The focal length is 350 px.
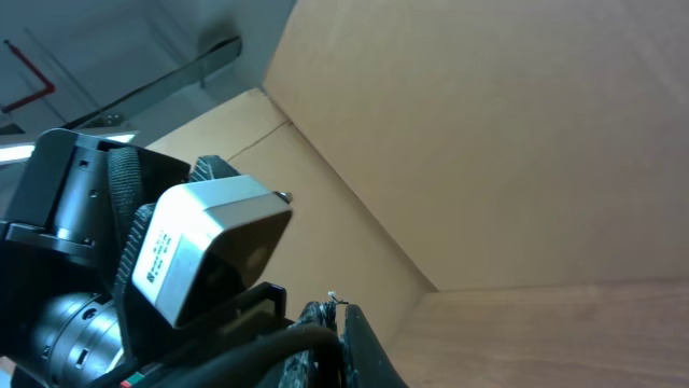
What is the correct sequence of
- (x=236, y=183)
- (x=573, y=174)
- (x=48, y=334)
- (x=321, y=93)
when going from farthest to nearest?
(x=321, y=93) > (x=573, y=174) > (x=48, y=334) > (x=236, y=183)

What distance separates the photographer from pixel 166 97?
3884mm

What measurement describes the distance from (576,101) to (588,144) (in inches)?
2.67

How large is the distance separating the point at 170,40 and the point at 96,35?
2.166 ft

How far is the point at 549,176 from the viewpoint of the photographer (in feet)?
1.820

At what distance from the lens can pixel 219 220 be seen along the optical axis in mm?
105

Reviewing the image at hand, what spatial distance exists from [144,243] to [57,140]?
9.6 centimetres

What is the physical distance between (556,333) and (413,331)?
402mm

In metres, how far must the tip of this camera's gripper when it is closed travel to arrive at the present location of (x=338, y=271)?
0.873

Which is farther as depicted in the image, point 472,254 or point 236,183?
point 472,254

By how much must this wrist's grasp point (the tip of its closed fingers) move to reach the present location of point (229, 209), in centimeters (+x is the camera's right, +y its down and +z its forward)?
(-3.6, -2.9, 1.8)

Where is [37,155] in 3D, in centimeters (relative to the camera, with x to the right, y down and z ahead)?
(-14.6, -1.7, 16.6)

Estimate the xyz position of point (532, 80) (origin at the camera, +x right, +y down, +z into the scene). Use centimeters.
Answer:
(26.5, -15.6, 48.3)

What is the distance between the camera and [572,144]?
502 mm

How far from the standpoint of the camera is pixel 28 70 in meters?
3.300

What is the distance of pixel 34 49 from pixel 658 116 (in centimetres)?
453.0

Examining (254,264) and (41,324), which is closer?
(254,264)

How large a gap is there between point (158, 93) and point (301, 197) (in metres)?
3.566

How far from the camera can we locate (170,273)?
11.1 centimetres

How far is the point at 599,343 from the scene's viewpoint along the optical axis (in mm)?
534

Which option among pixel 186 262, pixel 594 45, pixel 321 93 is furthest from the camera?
pixel 321 93

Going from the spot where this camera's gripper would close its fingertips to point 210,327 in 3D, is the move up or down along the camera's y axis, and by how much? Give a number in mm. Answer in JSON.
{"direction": "down", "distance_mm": 21}

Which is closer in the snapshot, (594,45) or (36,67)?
(594,45)

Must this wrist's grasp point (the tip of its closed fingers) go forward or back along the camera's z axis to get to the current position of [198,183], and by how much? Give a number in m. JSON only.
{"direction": "forward", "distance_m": 0.022}

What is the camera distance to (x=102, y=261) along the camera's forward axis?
0.527 feet

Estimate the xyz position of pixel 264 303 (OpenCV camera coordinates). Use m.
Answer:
(-0.039, 0.055, 0.174)

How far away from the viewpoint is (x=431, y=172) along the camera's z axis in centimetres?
71.7
